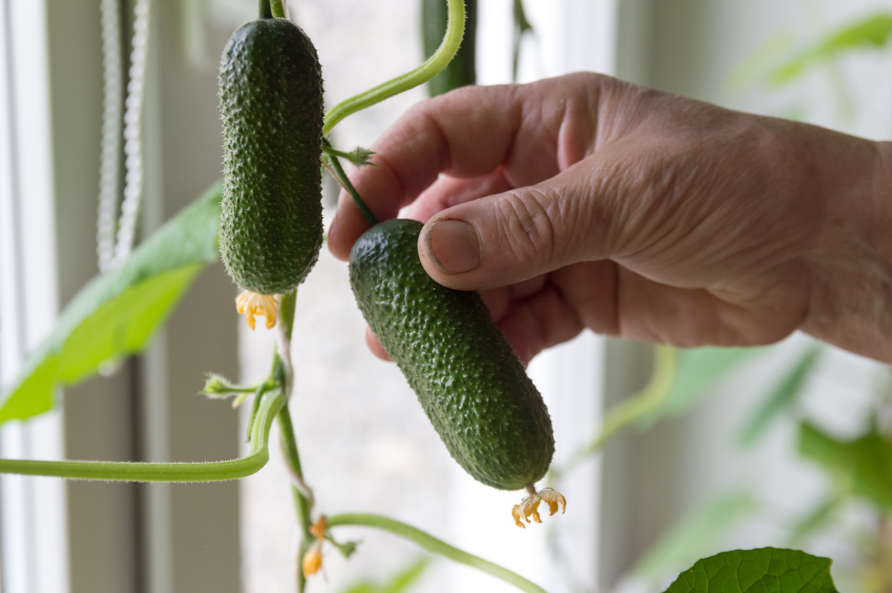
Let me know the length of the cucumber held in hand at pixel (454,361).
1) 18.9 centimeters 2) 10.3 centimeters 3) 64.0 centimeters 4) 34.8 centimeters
2
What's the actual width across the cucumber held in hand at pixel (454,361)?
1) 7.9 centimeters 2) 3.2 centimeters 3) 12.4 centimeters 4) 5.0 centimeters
2
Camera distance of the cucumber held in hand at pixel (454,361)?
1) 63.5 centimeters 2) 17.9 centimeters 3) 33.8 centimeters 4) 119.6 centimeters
3
